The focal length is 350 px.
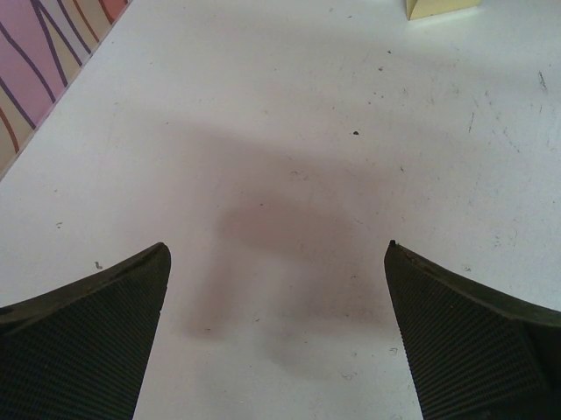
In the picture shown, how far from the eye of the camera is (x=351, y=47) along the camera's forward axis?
24.1 centimetres

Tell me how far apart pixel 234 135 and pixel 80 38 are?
0.686ft

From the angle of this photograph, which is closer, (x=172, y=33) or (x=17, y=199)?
(x=17, y=199)

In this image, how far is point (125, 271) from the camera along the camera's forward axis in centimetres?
11.1

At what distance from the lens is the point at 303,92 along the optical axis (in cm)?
23.1

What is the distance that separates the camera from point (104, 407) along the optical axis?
0.312 ft

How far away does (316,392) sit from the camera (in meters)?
0.166

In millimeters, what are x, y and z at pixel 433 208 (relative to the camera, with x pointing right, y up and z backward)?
(87, 1, -194)

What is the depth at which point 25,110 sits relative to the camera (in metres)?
0.289

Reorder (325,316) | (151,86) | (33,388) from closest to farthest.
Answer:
(33,388)
(325,316)
(151,86)

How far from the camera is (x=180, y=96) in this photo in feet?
0.783

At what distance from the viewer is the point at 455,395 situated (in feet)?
0.299

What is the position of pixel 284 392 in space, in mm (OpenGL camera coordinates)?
(2, -90, -168)

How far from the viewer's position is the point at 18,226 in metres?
0.214

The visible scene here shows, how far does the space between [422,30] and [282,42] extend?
100 mm

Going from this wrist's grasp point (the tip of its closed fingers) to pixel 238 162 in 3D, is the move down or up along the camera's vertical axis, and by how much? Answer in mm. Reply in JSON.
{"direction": "up", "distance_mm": 48}

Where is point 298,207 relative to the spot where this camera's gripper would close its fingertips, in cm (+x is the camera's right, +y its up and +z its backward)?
(1.2, 1.9, -5.2)

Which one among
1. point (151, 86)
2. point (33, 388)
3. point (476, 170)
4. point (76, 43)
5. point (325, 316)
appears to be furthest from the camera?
point (76, 43)

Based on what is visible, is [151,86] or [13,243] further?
[151,86]

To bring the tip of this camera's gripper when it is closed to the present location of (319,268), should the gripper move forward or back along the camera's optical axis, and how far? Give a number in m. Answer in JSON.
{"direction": "forward", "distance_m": 0.038}

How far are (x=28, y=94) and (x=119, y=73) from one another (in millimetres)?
100

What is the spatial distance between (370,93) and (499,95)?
0.265 ft

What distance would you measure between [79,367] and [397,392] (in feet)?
0.463

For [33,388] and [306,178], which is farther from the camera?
[306,178]

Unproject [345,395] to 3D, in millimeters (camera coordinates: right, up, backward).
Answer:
(31, -90, -165)

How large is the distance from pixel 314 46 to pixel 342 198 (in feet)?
0.388

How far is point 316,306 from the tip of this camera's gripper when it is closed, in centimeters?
5.0
